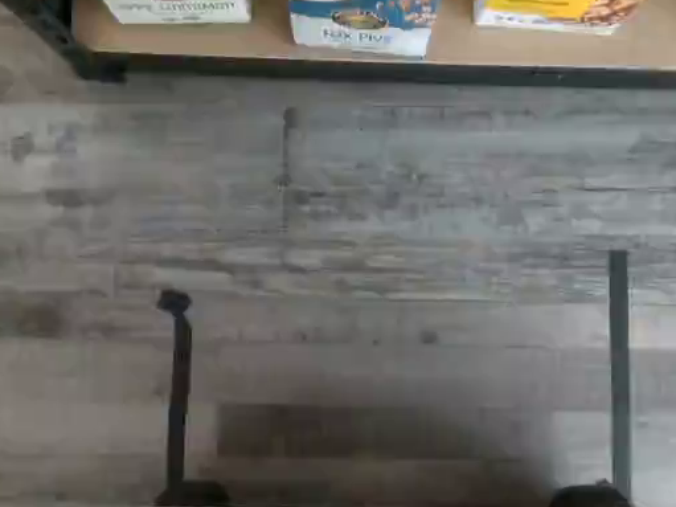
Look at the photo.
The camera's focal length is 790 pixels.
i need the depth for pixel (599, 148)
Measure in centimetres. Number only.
85.6
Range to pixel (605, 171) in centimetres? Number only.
85.4
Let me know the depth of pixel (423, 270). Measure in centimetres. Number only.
84.6
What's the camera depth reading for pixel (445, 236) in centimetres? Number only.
84.7
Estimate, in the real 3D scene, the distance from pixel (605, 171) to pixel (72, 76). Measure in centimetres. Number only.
57.9
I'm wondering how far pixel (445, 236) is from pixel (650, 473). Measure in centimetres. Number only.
32.8
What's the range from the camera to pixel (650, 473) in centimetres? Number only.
83.1
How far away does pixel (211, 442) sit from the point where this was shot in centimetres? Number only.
84.3
